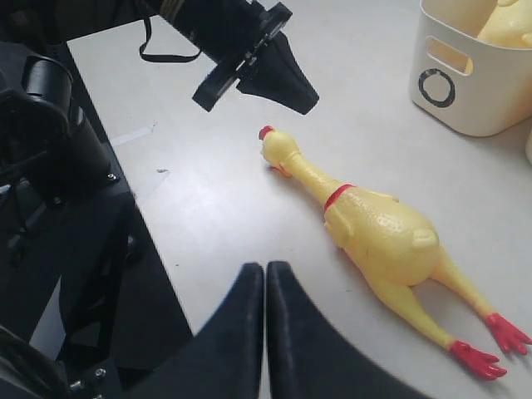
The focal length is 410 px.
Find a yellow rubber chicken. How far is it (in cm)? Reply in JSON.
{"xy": [392, 243], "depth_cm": 39.2}
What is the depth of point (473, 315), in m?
0.408
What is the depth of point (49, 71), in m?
0.418
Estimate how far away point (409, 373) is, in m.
0.377
